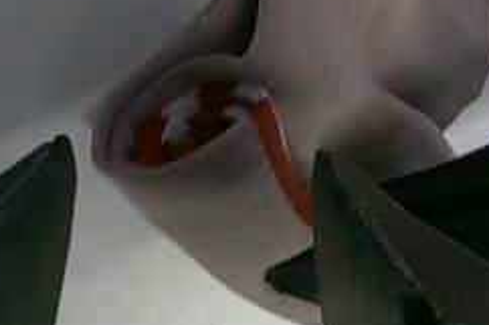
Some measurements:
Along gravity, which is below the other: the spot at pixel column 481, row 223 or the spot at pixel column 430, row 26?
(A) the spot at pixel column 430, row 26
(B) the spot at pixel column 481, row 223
A
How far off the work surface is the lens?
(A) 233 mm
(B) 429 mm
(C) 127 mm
C
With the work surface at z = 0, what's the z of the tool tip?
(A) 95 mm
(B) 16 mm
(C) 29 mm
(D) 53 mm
C
